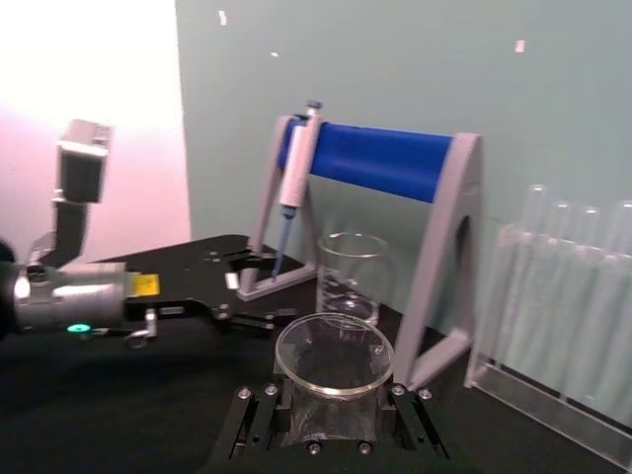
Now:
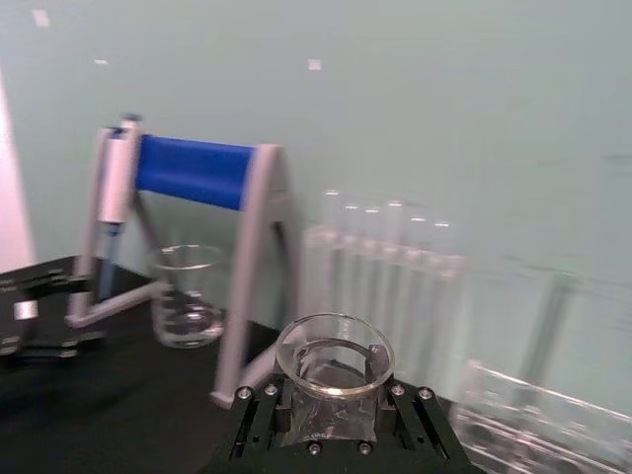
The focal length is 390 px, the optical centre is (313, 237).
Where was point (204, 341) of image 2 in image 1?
[362, 330]
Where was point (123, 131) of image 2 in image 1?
[307, 119]
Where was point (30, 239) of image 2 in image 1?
[190, 216]
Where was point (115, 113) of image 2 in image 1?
[283, 102]
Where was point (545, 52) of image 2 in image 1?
out of view
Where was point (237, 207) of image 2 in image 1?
[430, 198]
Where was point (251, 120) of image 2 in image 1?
[432, 109]
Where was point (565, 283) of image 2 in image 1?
out of view
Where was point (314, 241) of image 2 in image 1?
[508, 240]
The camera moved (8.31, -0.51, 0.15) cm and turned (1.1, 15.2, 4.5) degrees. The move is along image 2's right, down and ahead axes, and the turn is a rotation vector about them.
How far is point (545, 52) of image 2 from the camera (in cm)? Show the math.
Same point in image 1: out of view, so can't triangulate
Depth ≈ 31.8 cm
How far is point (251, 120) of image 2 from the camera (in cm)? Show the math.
Same point in image 1: (432, 109)
Lens distortion: small
With the camera's turn undone = (432, 109) rotated by (-1.1, -15.2, -4.5) degrees = (315, 118)
Parallax in x = 315 − 251 = 64 px
Pixels from centre = 315 − 313 = 2 px
Depth = (focal length × move right − pixels from centre × move ahead) ÷ parallax = (390 × 8.31 − 2 × 0.15) ÷ 64 = (3240.9 − 0.3) ÷ 64 = 3240.6 ÷ 64 = 50.6 cm
